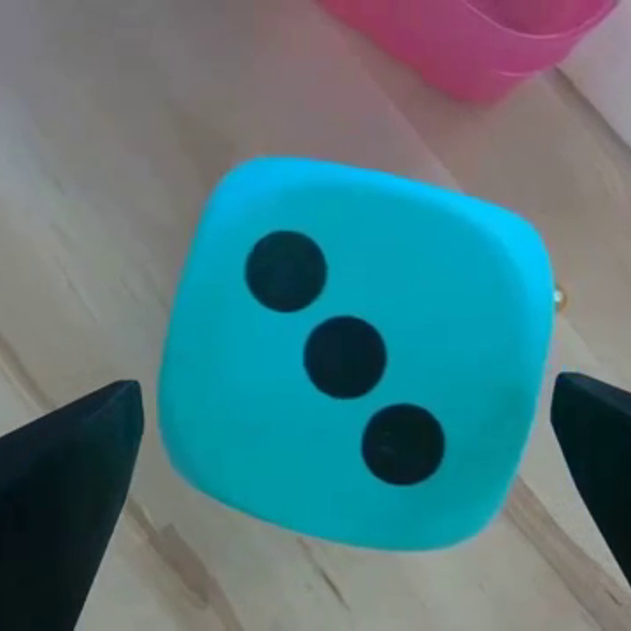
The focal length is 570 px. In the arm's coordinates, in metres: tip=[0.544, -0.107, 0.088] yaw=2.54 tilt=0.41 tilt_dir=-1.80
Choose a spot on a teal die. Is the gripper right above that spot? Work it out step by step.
Teal die: at (354, 356)
Where the gripper would land: (363, 401)
Offset right in the picture ≈ -0.002 m
Offset up in the picture ≈ 0.010 m
Picture right, in the arm's axes = (cos(yaw), sin(yaw)) = (cos(2.54), sin(2.54)) = (-0.824, 0.566)
Picture up, in the arm's axes = (-sin(yaw), cos(yaw)) = (-0.566, -0.824)
Move = offset right × picture right + offset up × picture up = -0.002 × (-0.824, 0.566) + 0.010 × (-0.566, -0.824) = (-0.004, -0.009) m
New position = tip + move = (0.544, -0.107) + (-0.004, -0.009) = (0.540, -0.116) m
Length of the move = √((-0.004)² + (-0.009)²) = 0.010 m
Lined up (within 0.02 m)? 0.010 < 0.02, so yes
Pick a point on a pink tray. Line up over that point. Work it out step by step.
Pink tray: at (475, 44)
Where the gripper would land: (363, 401)
Offset right in the picture ≈ 0.027 m
Offset up in the picture ≈ 0.086 m
Picture right, in the arm's axes = (cos(yaw), sin(yaw)) = (cos(2.54), sin(2.54)) = (-0.824, 0.566)
Picture up, in the arm's axes = (-sin(yaw), cos(yaw)) = (-0.566, -0.824)
Move = offset right × picture right + offset up × picture up = 0.027 × (-0.824, 0.566) + 0.086 × (-0.566, -0.824) = (-0.071, -0.056) m
New position = tip + move = (0.544, -0.107) + (-0.071, -0.056) = (0.473, -0.163) m
Length of the move = √((-0.071)² + (-0.056)²) = 0.090 m
Lined up before the move (within 0.02 m)? 0.090 ≥ 0.02, so no
